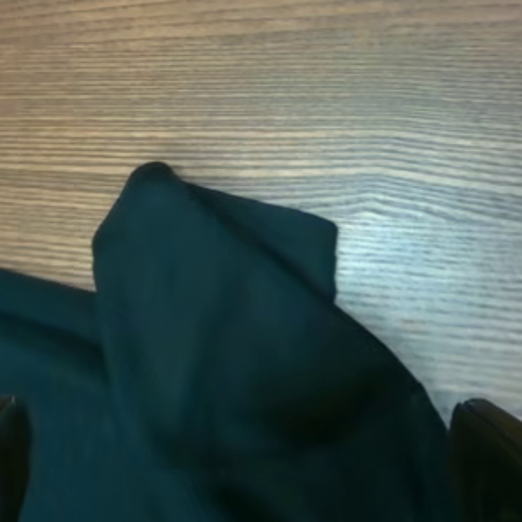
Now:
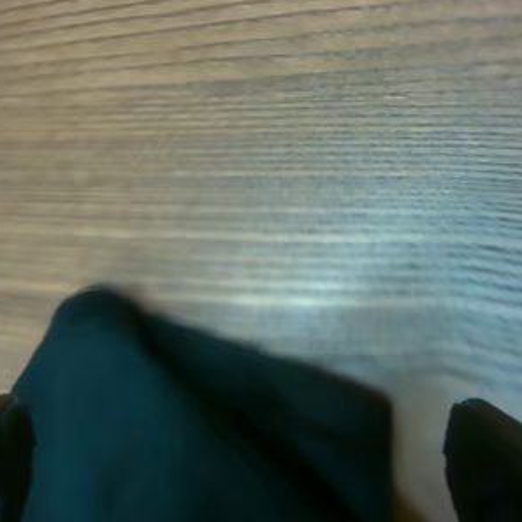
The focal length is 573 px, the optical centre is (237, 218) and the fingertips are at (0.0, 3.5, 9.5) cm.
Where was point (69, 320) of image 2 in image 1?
[138, 183]
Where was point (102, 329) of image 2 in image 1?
[162, 187]
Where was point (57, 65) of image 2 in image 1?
[113, 22]
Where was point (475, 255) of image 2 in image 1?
[388, 142]
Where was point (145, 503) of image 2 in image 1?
[190, 285]
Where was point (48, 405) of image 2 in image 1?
[126, 236]
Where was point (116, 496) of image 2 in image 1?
[172, 284]
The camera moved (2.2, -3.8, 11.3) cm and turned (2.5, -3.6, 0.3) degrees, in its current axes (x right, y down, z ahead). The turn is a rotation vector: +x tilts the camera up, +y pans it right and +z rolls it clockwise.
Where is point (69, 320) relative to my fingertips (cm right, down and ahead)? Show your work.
In image 1: (138, 183)
Lens distortion: small
Corrected for the turn = (138, 183) rotated by (-2.5, 3.6, -0.3) degrees = (175, 209)
Disparity in y = 209 - 320 = -111 px
Pixels from centre = 209 - 218 = -9 px
Depth = (focal length * move down - pixels from centre * move ahead) / disparity = (573 * (-3.8) - (-9) * 11.3) / (-111) = (-2177.4 - (-101.7)) / (-111) = -2075.7 / (-111) = 18.7 cm
Right of the camera = (x - centre x) * depth / focal length = (69 - 237) * 18.7 / 573 = -5.5 cm
Down from the camera = (y - centre y) * depth / focal length = (320 - 218) * 18.7 / 573 = 3.3 cm
From the fingertips = (right, down, depth) - fingertips = (-5.5, 3.3, 18.7) - (0.0, 3.5, 9.5) = (-5.5, -0.2, 9.2) cm
Between the fingers? no
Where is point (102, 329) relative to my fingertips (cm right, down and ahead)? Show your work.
In image 1: (162, 187)
Lens distortion: small
Corrected for the turn = (162, 187) rotated by (-2.5, 3.6, -0.3) degrees = (198, 212)
Disparity in y = 212 - 329 = -117 px
Pixels from centre = 212 - 218 = -6 px
Depth = (focal length * move down - pixels from centre * move ahead) / disparity = (573 * (-3.8) - (-6) * 11.3) / (-117) = (-2177.4 - (-67.8)) / (-117) = -2109.6 / (-117) = 18.0 cm
Right of the camera = (x - centre x) * depth / focal length = (102 - 237) * 18.0 / 573 = -4.2 cm
Down from the camera = (y - centre y) * depth / focal length = (329 - 218) * 18.0 / 573 = 3.5 cm
From the fingertips = (right, down, depth) - fingertips = (-4.2, 3.5, 18.0) - (0.0, 3.5, 9.5) = (-4.2, 0.0, 8.5) cm
Between the fingers? no
